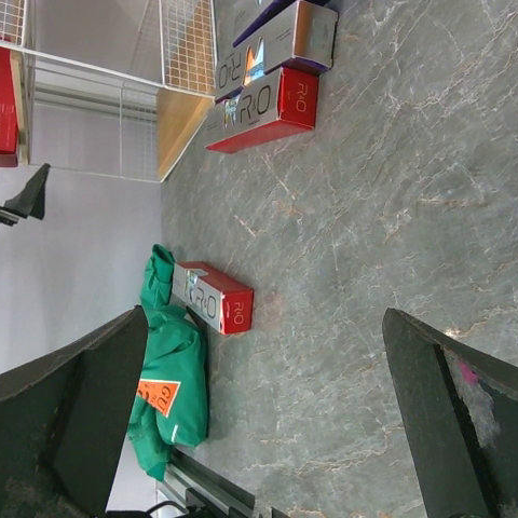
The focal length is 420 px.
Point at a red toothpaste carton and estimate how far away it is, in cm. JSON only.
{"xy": [275, 108], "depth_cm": 37.2}
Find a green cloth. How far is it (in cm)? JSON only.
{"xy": [175, 353], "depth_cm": 57.8}
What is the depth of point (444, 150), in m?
0.266
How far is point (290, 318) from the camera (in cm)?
41.7
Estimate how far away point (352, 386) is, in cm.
33.5
